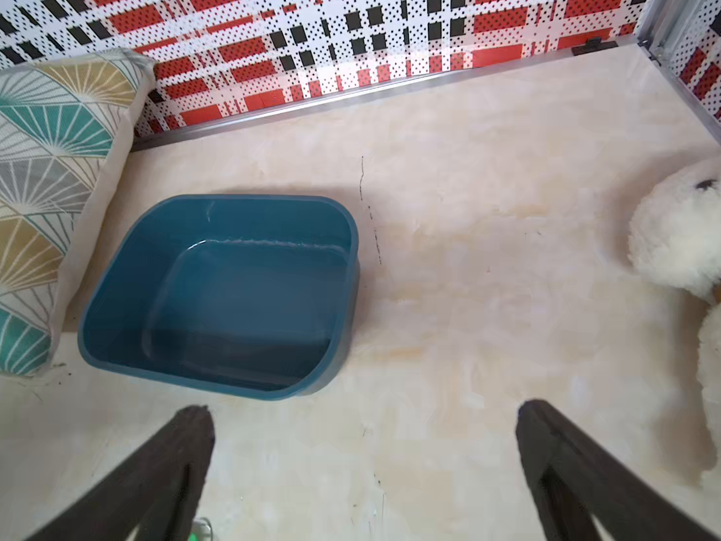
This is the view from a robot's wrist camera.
**Question:** Compute the lateral displacement of the dark teal storage box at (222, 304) from the center of the fingertips.
**Answer:** 149 mm to the left

**Question:** Forward gap along the gripper's axis between gripper tips and the dark teal storage box?
**Answer:** 219 mm

